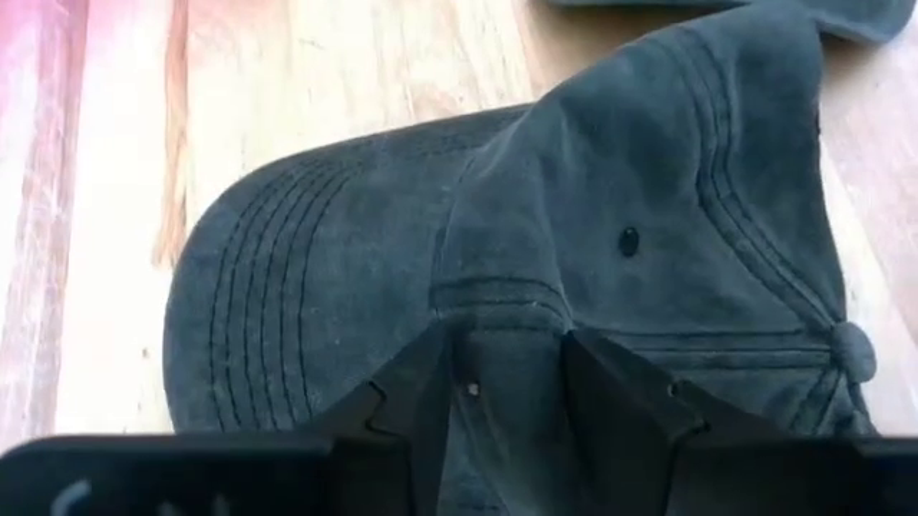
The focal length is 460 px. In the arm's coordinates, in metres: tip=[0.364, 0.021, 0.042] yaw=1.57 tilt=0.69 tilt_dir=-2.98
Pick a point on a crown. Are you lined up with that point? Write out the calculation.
Crown: pixel (501, 323)
Where the gripper would land if it went straight down: (505, 338)
Offset right in the image ≈ 0.000 m
Offset up in the image ≈ 0.002 m
Image right, in the arm's axes = (cos(yaw), sin(yaw)) = (cos(1.57), sin(1.57)) = (0.001, 1.000)
Image up, in the arm's axes = (-sin(yaw), cos(yaw)) = (-1.000, 0.001)
Move = offset right · image right + offset up · image up = 0.000 · (0.001, 1.000) + 0.002 · (-1.000, 0.001) = (-0.002, 0.000) m
Target = tip + move = (0.364, 0.021) + (-0.002, 0.000) = (0.362, 0.021) m
Distance to move = √((-0.002)² + 0.000²) = 0.002 m
Lined up (within 0.02 m)? 0.002 < 0.02, so yes
